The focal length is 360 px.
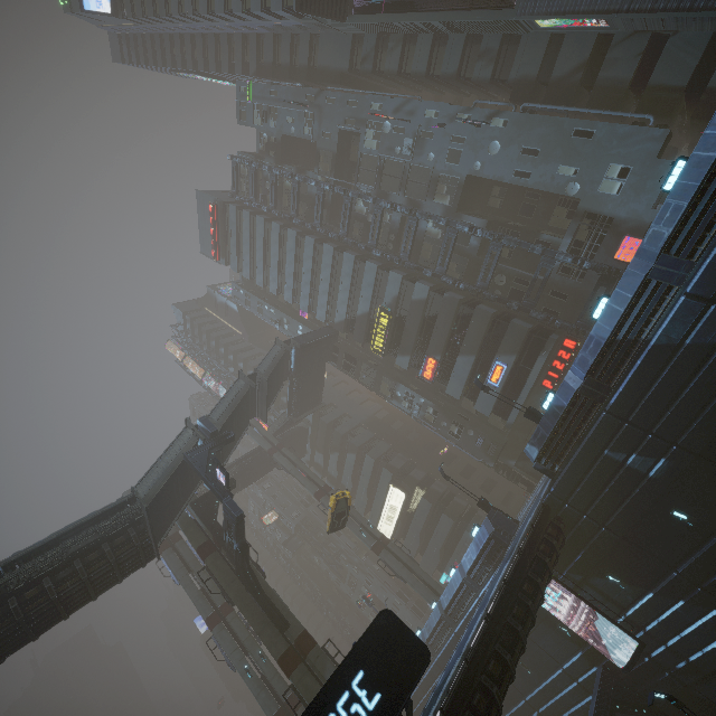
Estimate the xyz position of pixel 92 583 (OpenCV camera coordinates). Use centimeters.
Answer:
(-1418, 1203, 1911)

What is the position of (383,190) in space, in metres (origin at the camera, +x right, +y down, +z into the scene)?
(2.47, -16.40, 35.09)

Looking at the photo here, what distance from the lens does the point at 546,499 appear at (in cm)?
2030

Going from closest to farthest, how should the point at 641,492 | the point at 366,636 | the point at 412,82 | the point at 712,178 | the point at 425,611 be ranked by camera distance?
the point at 366,636 → the point at 712,178 → the point at 641,492 → the point at 412,82 → the point at 425,611

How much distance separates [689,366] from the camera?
14367 mm

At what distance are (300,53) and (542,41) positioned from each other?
999 inches

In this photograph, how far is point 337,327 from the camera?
41.2 metres

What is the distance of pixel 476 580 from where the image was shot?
2655cm

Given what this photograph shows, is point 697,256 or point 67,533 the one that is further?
point 67,533

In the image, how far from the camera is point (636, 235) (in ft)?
78.3

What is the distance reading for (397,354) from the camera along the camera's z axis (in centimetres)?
3659

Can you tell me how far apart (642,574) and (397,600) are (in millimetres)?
50719

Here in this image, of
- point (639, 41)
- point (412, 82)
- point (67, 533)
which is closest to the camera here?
point (67, 533)

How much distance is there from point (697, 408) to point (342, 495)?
2153 centimetres

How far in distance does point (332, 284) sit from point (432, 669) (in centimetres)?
3898

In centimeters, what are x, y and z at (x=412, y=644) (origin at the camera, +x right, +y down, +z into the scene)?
(178, 943, 1177)

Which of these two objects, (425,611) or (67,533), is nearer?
(67,533)

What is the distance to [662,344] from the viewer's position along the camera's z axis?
48.2 feet

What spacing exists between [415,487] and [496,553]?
845 inches

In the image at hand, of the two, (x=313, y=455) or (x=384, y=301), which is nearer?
(x=384, y=301)

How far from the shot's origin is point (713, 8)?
1805 cm

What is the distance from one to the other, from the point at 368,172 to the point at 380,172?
1.74m

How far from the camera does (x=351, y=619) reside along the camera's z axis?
70.1m
